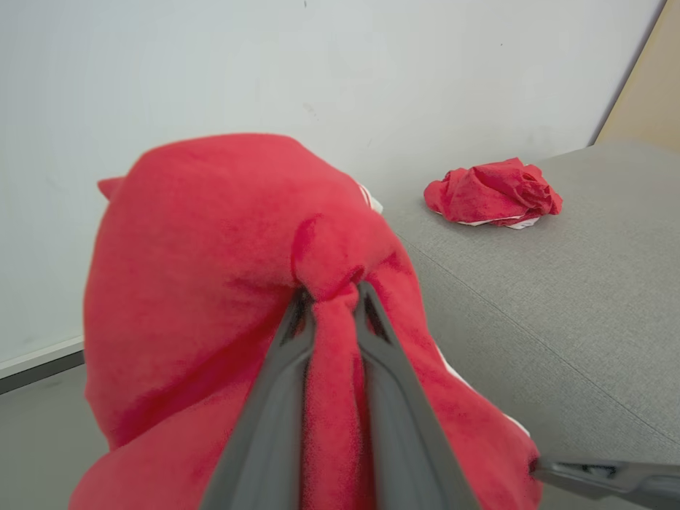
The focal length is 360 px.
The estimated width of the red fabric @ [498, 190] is 89mm.
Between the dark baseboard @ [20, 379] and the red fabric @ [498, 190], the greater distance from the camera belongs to the dark baseboard.
